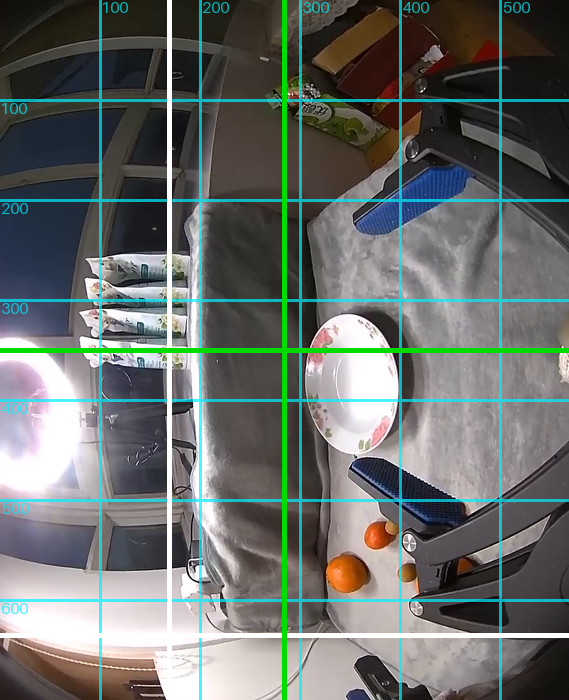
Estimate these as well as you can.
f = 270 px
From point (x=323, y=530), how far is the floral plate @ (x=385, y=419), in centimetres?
27.6
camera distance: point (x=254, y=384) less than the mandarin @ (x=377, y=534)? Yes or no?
No.
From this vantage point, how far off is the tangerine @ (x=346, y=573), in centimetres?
28.8
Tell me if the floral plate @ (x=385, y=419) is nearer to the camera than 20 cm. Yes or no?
No.
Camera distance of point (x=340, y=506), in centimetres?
36.9
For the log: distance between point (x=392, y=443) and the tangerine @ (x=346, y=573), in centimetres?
22.6
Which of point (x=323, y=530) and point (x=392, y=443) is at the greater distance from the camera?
point (x=323, y=530)
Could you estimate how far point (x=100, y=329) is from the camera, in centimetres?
48.8
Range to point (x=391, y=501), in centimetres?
7.4
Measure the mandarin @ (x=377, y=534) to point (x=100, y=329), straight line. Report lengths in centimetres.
61.7
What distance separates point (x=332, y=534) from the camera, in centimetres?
37.9
